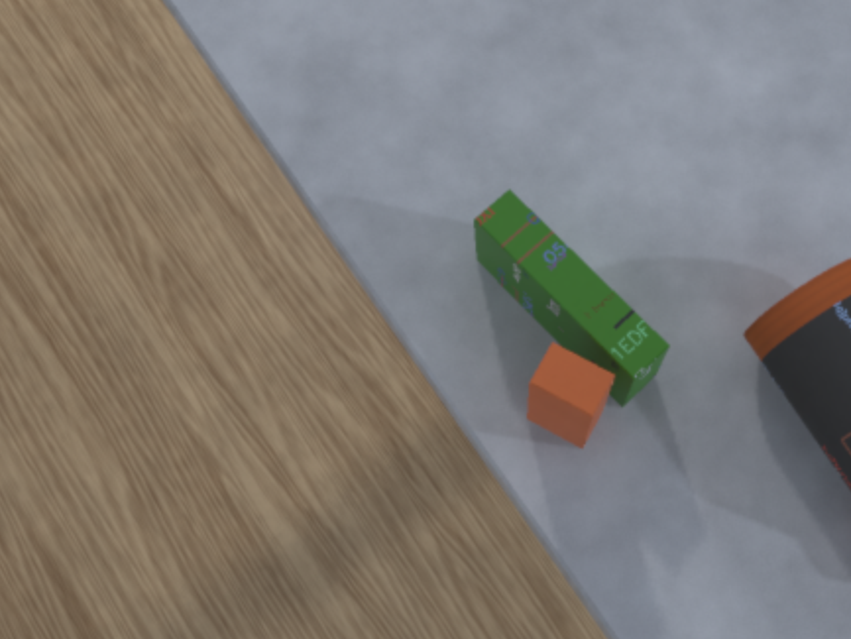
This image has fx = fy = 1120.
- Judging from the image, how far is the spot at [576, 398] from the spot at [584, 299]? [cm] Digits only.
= 5.2
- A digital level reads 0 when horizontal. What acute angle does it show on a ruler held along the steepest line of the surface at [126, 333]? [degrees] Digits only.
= 0
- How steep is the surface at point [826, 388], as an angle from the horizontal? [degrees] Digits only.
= 49
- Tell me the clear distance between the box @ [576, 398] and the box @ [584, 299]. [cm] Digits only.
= 0.8
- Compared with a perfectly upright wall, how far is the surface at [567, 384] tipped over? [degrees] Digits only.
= 90
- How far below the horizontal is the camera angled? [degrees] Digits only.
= 72
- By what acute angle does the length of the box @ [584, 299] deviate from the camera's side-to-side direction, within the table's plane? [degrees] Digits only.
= 48
